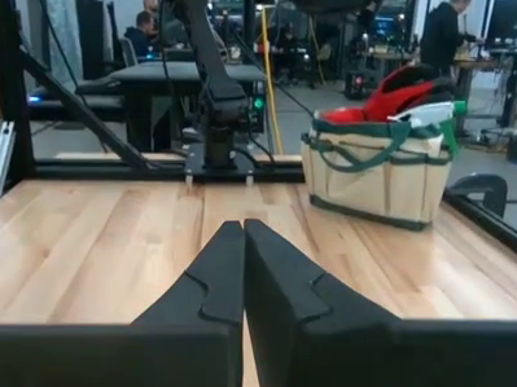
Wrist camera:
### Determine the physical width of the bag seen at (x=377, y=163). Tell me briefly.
Best guess: 19.3cm.

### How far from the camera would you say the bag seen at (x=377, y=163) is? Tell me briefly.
Around 55.4cm.

